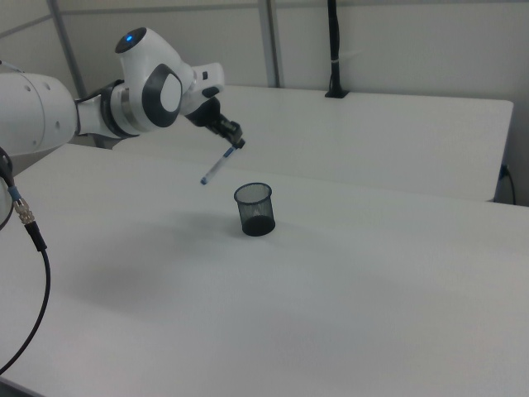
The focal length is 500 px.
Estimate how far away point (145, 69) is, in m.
0.872
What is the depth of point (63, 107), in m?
0.690
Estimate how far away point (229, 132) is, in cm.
105.1
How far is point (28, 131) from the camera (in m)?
0.650
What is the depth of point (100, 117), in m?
0.905
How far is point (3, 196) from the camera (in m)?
0.570
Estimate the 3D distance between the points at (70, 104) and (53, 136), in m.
0.052
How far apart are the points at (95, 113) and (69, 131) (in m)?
0.200
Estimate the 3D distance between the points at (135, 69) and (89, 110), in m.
0.111
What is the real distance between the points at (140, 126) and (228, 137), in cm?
25.4
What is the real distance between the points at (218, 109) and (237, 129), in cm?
5.8
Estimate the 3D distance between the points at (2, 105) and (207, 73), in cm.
43.8
